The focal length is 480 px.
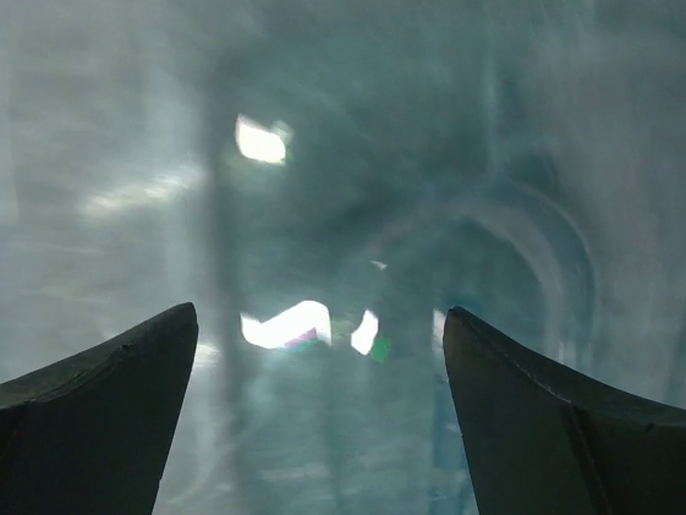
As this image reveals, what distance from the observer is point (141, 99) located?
0.561 ft

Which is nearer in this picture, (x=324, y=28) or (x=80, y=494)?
(x=80, y=494)

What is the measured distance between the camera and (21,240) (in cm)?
19.4

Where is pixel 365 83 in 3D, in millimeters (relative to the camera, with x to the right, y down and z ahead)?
(7, -58, 161)

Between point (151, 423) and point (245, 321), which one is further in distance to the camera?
point (245, 321)

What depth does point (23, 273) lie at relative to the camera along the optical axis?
19.9 centimetres

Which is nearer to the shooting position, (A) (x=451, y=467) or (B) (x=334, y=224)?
(B) (x=334, y=224)

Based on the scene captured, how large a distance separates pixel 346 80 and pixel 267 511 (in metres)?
0.19

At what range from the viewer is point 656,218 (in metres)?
0.16

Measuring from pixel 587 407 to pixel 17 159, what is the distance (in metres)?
0.21

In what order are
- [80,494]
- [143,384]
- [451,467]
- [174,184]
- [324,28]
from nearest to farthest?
1. [80,494]
2. [143,384]
3. [324,28]
4. [174,184]
5. [451,467]

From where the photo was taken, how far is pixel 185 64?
16.6 cm

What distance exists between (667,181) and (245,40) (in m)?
0.15

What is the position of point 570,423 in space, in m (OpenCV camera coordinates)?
(0.033, 0.024, 0.071)

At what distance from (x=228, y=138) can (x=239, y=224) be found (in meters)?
0.03

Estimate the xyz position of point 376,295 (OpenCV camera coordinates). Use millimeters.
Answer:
(12, 14, 183)

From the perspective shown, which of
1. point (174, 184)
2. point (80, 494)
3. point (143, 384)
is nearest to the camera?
point (80, 494)

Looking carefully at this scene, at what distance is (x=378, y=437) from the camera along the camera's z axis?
20.3cm

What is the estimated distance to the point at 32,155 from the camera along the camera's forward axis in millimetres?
182

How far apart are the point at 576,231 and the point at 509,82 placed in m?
0.06

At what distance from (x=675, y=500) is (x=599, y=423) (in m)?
0.01

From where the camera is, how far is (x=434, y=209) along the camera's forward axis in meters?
0.17

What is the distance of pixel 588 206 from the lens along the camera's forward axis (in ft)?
0.54
